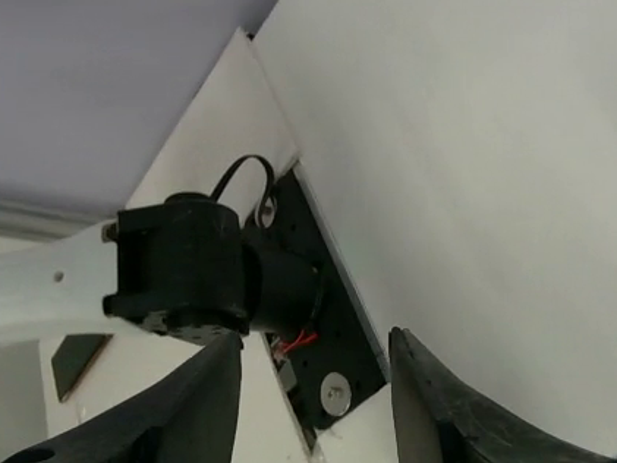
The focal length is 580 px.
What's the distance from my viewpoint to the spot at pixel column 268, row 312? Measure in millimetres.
About 390 millimetres.

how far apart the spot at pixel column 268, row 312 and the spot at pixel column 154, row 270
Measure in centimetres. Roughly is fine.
About 9 centimetres.

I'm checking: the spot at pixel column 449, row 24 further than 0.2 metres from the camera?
Yes.

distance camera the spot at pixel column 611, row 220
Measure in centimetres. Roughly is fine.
About 28 centimetres.

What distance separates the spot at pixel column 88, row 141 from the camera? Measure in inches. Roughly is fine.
About 25 inches.

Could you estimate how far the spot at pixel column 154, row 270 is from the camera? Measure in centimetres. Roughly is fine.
About 34 centimetres.

